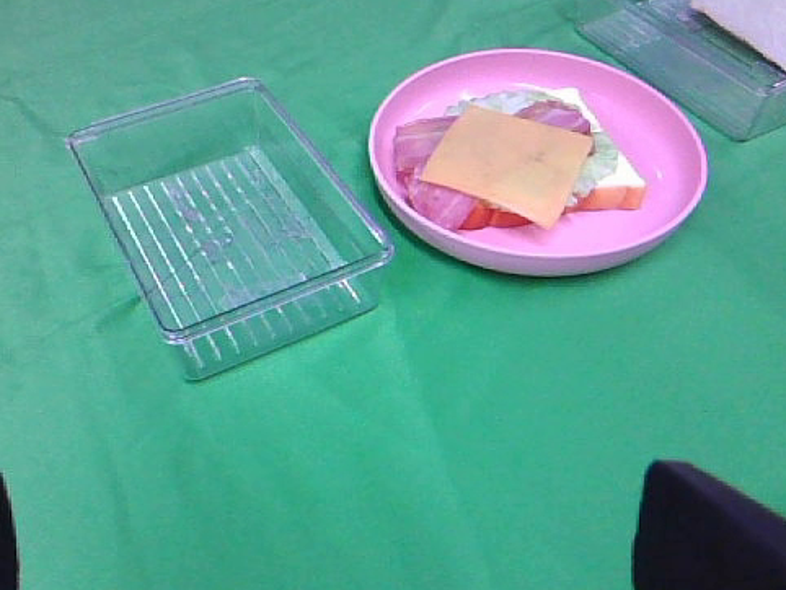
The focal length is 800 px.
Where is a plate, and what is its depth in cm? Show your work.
Pixel: (646, 126)
Edges: (370, 162), (706, 162)
Size in pixels = 706 − 370 = 336 px
Real size ≈ 20.9 cm
Distance from the camera = focal length × real size / size in pixels = 800 × 20.9 / 336 = 49.8 cm
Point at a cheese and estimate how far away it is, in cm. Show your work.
Pixel: (509, 160)
Edges: (445, 135), (573, 184)
Size in pixels = √((573 − 445)² + (184 − 135)²) = 137 px
Real size ≈ 8.6 cm
Distance from the camera = focal length × real size / size in pixels = 800 × 8.6 / 137 = 50.2 cm
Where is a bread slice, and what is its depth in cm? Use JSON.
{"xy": [773, 0], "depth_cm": 60.3}
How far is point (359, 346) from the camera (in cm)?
45.3
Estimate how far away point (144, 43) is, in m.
0.666
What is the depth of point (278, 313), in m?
0.446
